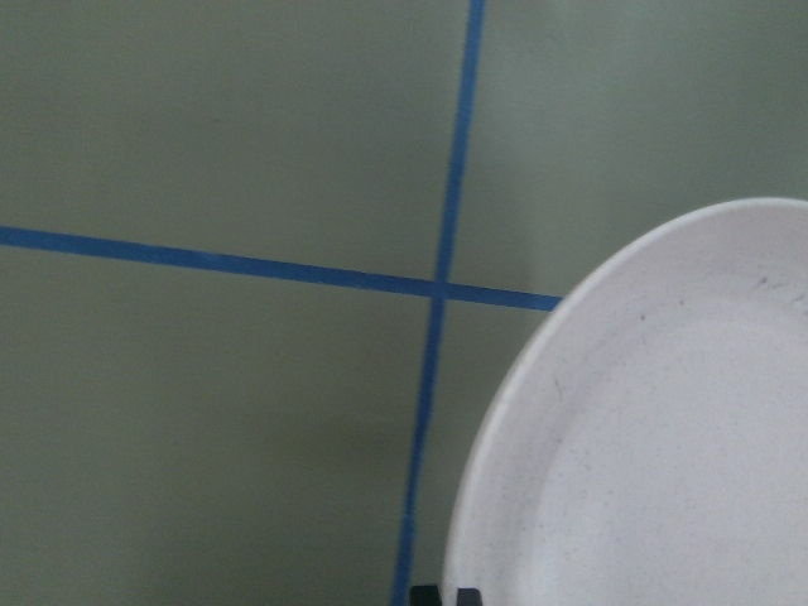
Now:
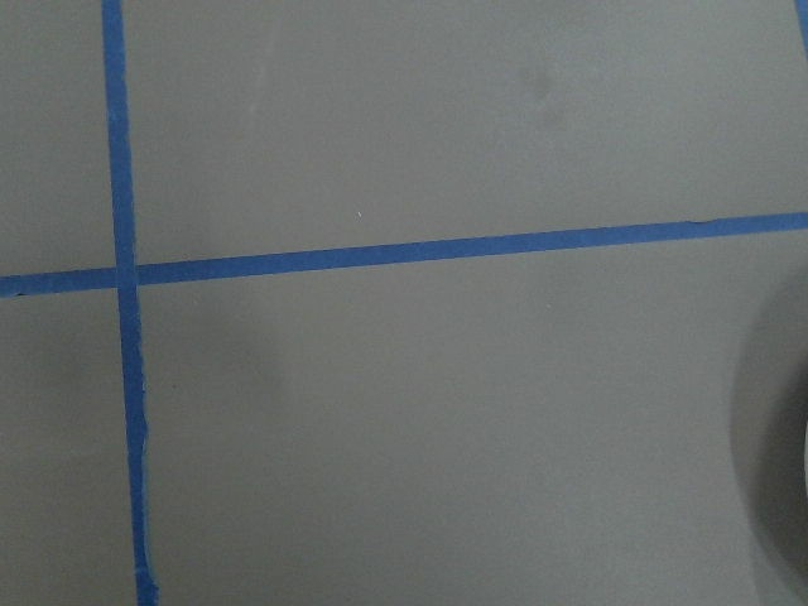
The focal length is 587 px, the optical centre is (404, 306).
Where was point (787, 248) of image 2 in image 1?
out of view
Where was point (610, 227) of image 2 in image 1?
out of view
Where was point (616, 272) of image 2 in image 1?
out of view
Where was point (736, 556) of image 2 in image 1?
out of view
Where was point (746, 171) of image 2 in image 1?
out of view
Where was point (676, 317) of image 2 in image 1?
out of view
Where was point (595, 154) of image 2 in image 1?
out of view
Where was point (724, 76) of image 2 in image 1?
out of view
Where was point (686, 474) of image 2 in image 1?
out of view
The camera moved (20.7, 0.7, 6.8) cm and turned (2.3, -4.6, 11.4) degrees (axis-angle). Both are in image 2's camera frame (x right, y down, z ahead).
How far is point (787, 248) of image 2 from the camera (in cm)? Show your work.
Same point in image 1: out of view, so can't triangulate
Estimated depth ≈ 33.2 cm
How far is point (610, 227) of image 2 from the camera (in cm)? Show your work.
Same point in image 1: out of view, so can't triangulate
Estimated depth ≈ 31.9 cm
